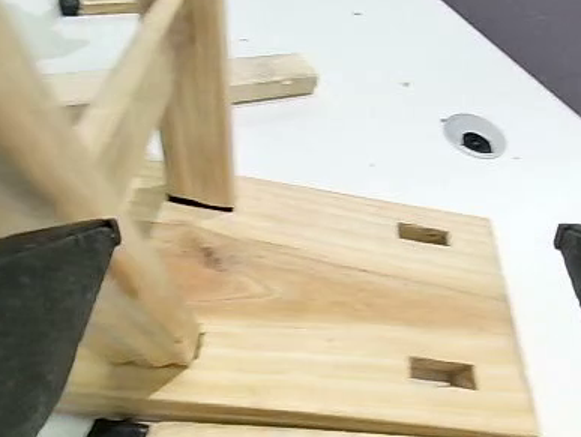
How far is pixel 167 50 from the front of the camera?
0.187 meters

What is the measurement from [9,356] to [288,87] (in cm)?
33.4

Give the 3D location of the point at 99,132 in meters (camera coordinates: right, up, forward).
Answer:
(-0.053, 0.024, 0.133)

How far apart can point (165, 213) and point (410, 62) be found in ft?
1.001

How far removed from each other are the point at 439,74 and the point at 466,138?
96 millimetres

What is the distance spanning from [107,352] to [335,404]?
9.8 cm

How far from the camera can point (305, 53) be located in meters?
0.430

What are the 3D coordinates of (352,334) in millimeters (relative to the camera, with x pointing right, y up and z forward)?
(31, -58, 228)

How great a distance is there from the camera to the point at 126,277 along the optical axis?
0.131 meters

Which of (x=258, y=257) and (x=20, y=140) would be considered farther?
(x=258, y=257)

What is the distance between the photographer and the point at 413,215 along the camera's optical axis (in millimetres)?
283

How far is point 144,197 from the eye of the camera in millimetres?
267

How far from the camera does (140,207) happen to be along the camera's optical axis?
26.2 cm

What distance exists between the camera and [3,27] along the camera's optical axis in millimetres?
88

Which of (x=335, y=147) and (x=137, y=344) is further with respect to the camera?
(x=335, y=147)

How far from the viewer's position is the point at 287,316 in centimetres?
22.9

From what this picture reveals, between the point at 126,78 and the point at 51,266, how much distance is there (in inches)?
3.32

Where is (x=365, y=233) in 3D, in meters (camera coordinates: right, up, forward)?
(0.045, -0.009, 0.269)

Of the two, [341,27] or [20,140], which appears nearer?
[20,140]

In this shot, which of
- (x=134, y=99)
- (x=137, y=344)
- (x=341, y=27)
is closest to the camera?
(x=134, y=99)

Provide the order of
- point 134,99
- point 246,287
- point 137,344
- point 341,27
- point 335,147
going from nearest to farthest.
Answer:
point 134,99, point 137,344, point 246,287, point 335,147, point 341,27

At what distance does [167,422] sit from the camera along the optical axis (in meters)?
0.203

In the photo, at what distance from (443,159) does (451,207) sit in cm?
5.1
